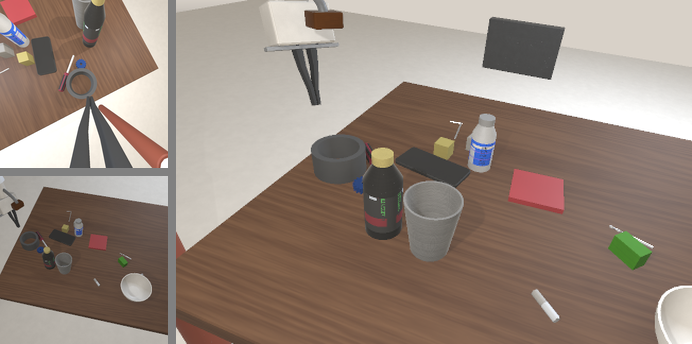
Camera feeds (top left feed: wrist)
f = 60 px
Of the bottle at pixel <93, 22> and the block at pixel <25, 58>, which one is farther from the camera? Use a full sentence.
Of the block at pixel <25, 58> and the bottle at pixel <93, 22>, the more distant from the viewpoint is the block.

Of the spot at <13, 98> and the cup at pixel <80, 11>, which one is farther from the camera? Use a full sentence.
Of the cup at pixel <80, 11> and the spot at <13, 98>, the more distant from the viewpoint is the spot at <13, 98>.

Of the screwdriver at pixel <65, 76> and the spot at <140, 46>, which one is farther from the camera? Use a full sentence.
Of the spot at <140, 46> and the screwdriver at pixel <65, 76>, the more distant from the viewpoint is the spot at <140, 46>.

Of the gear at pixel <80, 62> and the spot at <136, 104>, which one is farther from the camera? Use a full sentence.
Of the spot at <136, 104> and the gear at pixel <80, 62>, the more distant from the viewpoint is the spot at <136, 104>.

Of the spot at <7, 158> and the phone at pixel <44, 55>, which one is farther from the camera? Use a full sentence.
Of the phone at pixel <44, 55> and the spot at <7, 158>, the more distant from the viewpoint is the spot at <7, 158>.

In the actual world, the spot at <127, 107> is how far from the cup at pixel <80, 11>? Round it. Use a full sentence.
The straight-line distance between the spot at <127, 107> and the cup at pixel <80, 11> is 119 cm.

